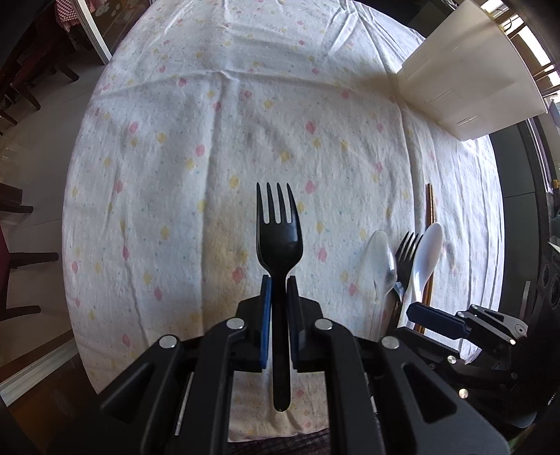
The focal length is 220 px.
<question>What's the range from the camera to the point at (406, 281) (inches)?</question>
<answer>Around 6.3 in.</answer>
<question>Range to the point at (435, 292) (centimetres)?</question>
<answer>Around 17.2 cm.</answer>
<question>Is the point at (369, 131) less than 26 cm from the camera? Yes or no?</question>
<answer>Yes.</answer>
